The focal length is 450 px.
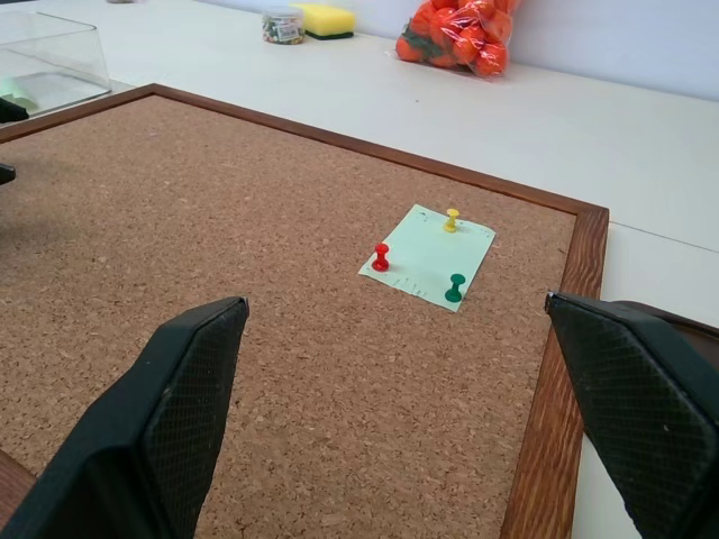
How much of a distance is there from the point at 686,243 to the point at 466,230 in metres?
0.147

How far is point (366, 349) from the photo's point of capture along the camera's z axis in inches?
6.83

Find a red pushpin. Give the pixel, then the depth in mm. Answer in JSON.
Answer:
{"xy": [382, 257], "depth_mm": 208}

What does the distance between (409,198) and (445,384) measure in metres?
0.136

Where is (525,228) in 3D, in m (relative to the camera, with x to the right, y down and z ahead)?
(0.098, -0.024, 0.250)

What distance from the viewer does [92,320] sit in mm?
176

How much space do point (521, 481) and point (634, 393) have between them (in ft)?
0.256

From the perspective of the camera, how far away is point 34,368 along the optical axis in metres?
0.156

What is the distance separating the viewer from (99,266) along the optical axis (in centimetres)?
20.1

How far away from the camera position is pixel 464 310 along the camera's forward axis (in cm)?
19.5

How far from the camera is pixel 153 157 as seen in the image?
0.287 meters

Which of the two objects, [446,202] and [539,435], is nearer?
[539,435]

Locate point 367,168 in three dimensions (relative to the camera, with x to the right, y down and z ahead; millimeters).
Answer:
(10, -68, 294)

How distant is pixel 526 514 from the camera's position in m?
0.127

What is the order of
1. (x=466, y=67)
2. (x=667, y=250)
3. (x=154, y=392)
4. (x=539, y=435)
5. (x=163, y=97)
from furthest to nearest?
(x=466, y=67) > (x=163, y=97) > (x=667, y=250) > (x=539, y=435) > (x=154, y=392)

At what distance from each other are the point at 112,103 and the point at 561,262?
34.9 centimetres

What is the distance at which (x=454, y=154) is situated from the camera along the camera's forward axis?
35.0cm

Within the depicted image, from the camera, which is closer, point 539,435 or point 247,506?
point 247,506
